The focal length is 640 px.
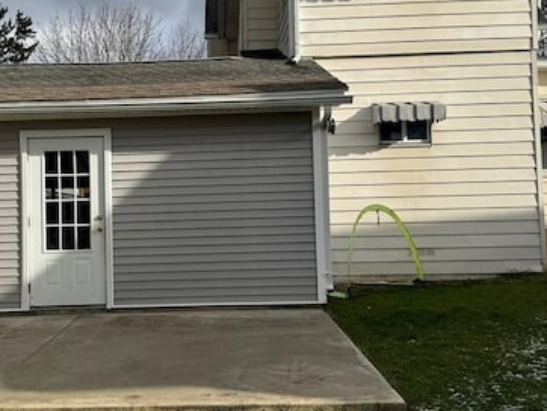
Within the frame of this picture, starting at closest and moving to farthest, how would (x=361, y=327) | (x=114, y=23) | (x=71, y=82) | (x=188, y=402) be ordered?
(x=188, y=402), (x=361, y=327), (x=71, y=82), (x=114, y=23)

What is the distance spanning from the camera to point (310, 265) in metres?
7.53

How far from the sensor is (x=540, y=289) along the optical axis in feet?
28.0

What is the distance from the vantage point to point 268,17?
38.7 ft

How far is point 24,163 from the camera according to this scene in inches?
285

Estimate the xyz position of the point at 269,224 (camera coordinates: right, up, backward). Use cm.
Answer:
(-5, -22, -751)

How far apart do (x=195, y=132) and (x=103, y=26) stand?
20876 millimetres

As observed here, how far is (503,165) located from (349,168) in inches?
87.3

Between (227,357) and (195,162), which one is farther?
(195,162)

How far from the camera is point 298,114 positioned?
7.49 m

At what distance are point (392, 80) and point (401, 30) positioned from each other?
753mm

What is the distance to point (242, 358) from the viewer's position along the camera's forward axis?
5.07 meters

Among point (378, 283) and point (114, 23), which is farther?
point (114, 23)

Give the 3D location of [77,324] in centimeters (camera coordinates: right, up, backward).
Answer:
(-205, -124, -657)

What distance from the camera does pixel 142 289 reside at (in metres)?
7.37

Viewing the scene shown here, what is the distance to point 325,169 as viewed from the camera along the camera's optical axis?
7.45 metres

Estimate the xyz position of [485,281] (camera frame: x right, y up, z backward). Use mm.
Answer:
(2916, -1052, -9336)

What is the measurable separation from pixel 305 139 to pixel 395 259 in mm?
2898

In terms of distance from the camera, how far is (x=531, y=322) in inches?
262

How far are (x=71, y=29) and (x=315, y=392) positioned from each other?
1007 inches

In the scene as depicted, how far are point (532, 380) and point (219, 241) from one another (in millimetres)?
3756

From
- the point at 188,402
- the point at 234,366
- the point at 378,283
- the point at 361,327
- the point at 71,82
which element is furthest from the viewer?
the point at 378,283

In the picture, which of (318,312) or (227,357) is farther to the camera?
(318,312)
